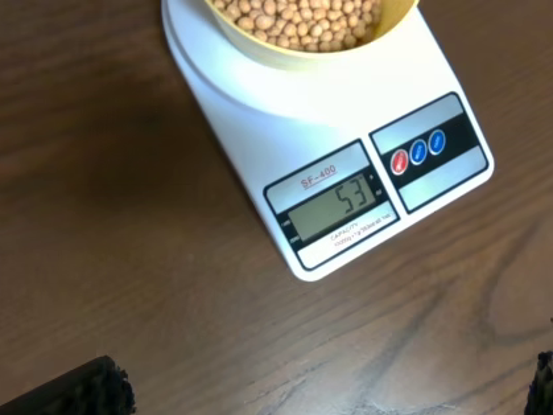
Operator: How much jaw opening does the display at pixel [347, 197] require? Give it in meters. Just the number.
Robot: 0.019
Operator: Say how far the scale at pixel [353, 140] is from the display at pixel [347, 197]. Give it in meters. Just the number.
Robot: 0.034
Operator: How much does the display at pixel [347, 197] measure along its longest side? Give it in meters. Just the number.
Robot: 0.050
Operator: When you look at this picture and think about how far things are from the camera, which would you say is nearer, the bowl at pixel [271, 54] or the display at pixel [347, 197]?
Robot: bowl
